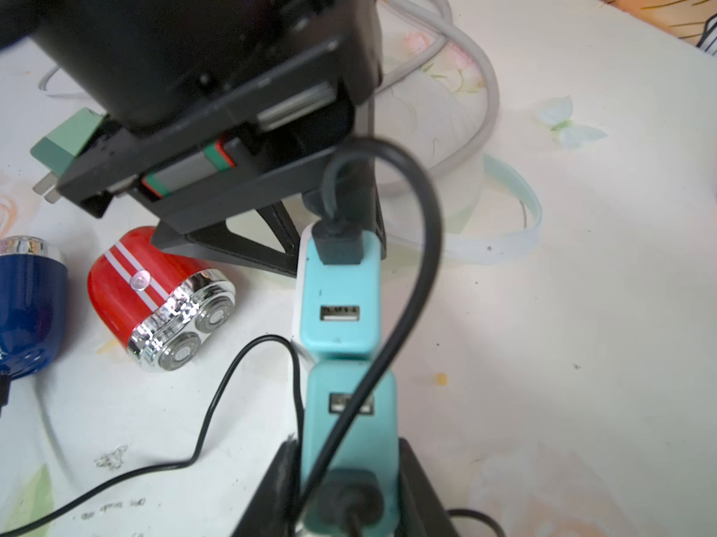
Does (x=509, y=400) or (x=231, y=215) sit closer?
(x=231, y=215)

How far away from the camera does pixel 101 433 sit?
144mm

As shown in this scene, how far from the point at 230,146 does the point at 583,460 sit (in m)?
0.190

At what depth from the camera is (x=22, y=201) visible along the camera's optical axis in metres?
0.198

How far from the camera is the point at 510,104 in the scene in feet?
0.746

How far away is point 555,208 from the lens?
19.5 cm

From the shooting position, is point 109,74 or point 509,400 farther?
point 509,400

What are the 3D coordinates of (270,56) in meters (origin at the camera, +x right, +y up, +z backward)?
(-0.019, 0.043, -0.066)

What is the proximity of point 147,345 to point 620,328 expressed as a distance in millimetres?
240

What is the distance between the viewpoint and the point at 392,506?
0.075m

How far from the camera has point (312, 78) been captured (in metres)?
0.063

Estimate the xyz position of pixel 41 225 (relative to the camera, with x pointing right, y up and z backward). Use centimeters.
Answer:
(-21.1, 2.7, -19.1)

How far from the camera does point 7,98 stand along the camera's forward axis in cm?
23.7

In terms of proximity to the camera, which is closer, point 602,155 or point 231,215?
point 231,215

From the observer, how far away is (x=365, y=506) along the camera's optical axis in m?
0.068

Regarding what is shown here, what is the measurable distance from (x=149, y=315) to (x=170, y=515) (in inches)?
3.46

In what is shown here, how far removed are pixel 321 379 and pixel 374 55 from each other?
0.076m

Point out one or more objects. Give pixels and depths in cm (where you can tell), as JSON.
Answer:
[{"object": "red shaver", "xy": [157, 302], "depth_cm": 13.8}, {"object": "black cable", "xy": [209, 419]}]
